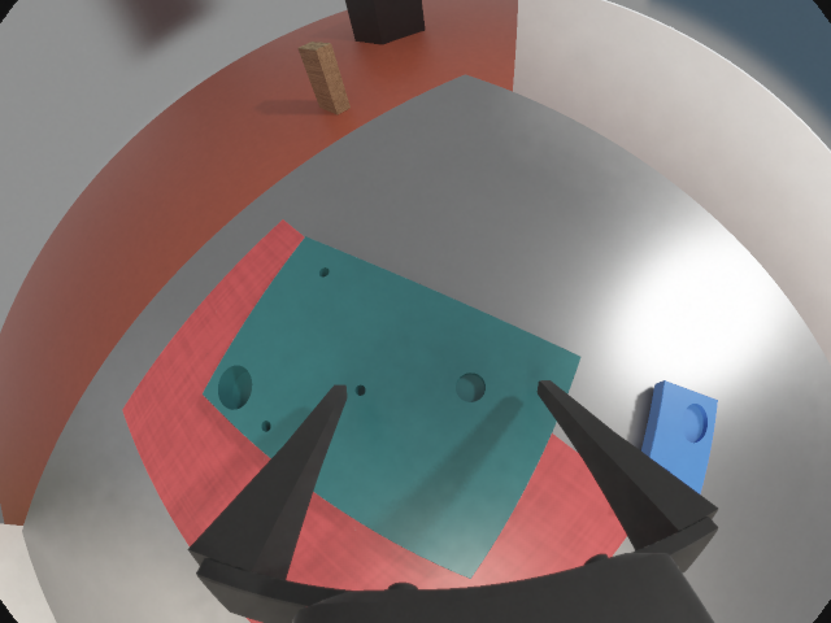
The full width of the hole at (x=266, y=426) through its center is 0.7 centimeters.
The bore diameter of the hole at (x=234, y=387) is 3.1 centimeters.
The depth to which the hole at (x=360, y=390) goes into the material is 0.6 centimeters.
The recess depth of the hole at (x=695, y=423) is 0.5 centimeters.
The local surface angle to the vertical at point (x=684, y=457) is 90°.
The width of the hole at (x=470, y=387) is 1.7 centimeters.
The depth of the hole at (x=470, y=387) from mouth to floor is 0.5 centimeters.
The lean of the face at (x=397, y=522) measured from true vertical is 90°.
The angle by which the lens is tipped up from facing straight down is 25°.
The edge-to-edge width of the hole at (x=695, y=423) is 2.7 centimeters.
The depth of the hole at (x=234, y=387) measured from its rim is 1.7 centimeters.
